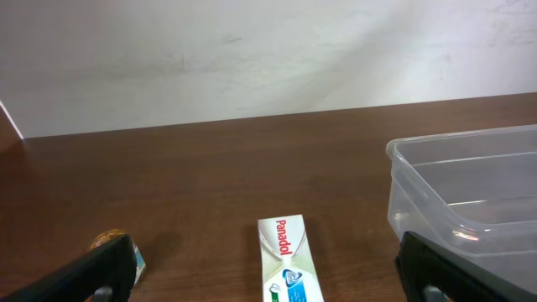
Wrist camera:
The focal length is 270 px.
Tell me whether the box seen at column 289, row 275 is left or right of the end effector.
Right.
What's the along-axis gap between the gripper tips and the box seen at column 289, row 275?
Approx. 0.096 meters.
